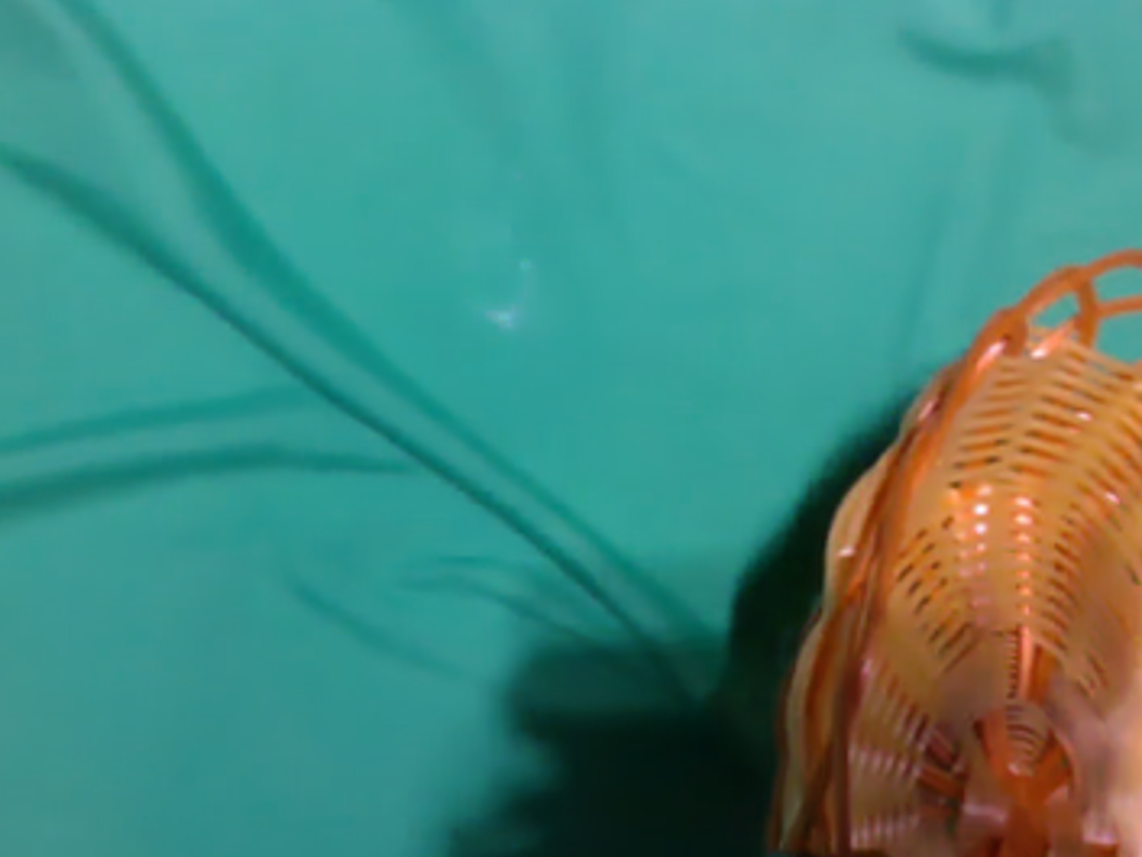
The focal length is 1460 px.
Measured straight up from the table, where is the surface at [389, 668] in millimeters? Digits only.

0

